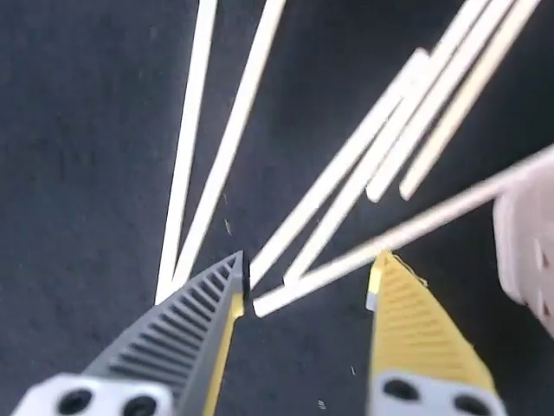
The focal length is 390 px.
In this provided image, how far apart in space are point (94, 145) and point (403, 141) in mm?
127

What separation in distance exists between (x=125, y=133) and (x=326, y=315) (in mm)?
129

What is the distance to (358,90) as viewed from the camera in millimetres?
152

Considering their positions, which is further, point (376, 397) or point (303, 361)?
point (303, 361)

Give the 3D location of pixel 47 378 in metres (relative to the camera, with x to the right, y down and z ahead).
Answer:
(-0.125, 0.099, 0.223)

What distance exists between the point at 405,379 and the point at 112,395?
0.054 m

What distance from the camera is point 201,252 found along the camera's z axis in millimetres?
183

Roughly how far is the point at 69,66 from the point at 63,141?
0.101ft

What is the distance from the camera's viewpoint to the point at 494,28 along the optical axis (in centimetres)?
14.3

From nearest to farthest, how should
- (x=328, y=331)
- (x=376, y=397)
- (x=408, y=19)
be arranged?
(x=376, y=397)
(x=408, y=19)
(x=328, y=331)

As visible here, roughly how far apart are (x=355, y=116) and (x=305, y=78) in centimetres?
2.5

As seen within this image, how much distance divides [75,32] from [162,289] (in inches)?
4.57

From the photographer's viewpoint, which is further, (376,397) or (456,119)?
(456,119)

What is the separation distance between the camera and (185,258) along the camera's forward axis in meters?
0.183

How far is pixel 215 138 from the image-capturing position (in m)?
0.160

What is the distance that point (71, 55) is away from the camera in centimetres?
14.8

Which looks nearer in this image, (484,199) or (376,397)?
(376,397)

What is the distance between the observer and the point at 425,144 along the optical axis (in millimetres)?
162

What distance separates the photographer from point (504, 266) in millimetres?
183

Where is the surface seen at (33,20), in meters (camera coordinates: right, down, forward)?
(-0.085, -0.066, 0.143)

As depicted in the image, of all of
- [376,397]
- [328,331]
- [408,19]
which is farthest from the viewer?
[328,331]

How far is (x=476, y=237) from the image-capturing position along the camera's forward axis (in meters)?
0.181

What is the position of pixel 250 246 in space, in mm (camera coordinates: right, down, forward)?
(-8, 20, 182)
